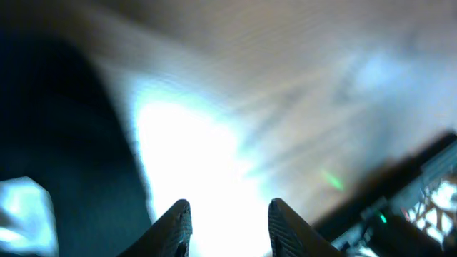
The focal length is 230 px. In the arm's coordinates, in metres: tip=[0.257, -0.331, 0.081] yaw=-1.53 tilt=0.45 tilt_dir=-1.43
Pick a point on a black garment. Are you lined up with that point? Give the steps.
Black garment: at (64, 147)
Going straight down, the gripper lands at: (176, 130)
Offset right in the picture ≈ -0.069 m
Offset up in the picture ≈ 0.001 m
Picture right, in the arm's axes = (cos(yaw), sin(yaw)) = (cos(-1.53), sin(-1.53)) = (0.041, -0.999)
Picture up, in the arm's axes = (-sin(yaw), cos(yaw)) = (0.999, 0.041)
Move = offset right × picture right + offset up × picture up = -0.069 × (0.041, -0.999) + 0.001 × (0.999, 0.041) = (-0.002, 0.069) m
New position = tip + move = (0.257, -0.331) + (-0.002, 0.069) = (0.255, -0.262) m
Distance to move = √((-0.002)² + 0.069²) = 0.069 m
Lined up (within 0.02 m)? 0.069 ≥ 0.02, so no
